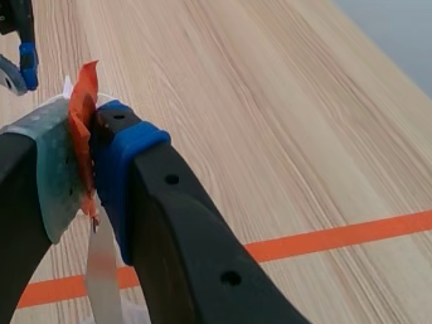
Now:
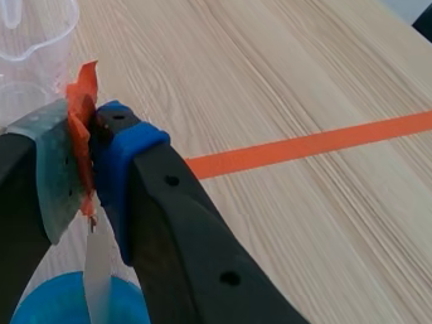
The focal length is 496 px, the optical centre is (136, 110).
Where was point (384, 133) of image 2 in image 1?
[407, 227]
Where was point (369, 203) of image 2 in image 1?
[385, 297]
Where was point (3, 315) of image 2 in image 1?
on the gripper
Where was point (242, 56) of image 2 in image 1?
[280, 147]
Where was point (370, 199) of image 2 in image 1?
[386, 293]
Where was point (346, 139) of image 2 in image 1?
[370, 232]
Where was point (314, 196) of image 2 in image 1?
[334, 287]
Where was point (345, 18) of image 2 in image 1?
[381, 106]
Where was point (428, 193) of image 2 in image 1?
out of view
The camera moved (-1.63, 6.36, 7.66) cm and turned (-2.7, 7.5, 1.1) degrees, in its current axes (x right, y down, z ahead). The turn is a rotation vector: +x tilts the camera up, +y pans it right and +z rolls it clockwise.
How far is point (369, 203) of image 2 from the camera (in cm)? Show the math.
Match in image 1: (385, 297)
Lens distortion: small
Without the rotation = (385, 297) rotated by (2.7, -7.5, -1.1) degrees = (308, 258)
Disparity in x = 308 − 369 = -61 px
Pixels from centre = 308 − 136 = 172 px
Depth = (focal length × move right − pixels from centre × move ahead) ÷ disparity = (496 × (-1.63) − 172 × 7.66) ÷ (-61) = (-808.48 − 1317.52) ÷ (-61) = -2126 ÷ (-61) = 34.9 cm
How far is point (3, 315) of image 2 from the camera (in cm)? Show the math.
Match in image 1: it moves with the camera, so can't triangulate
Estimated depth ≈ 9.3 cm
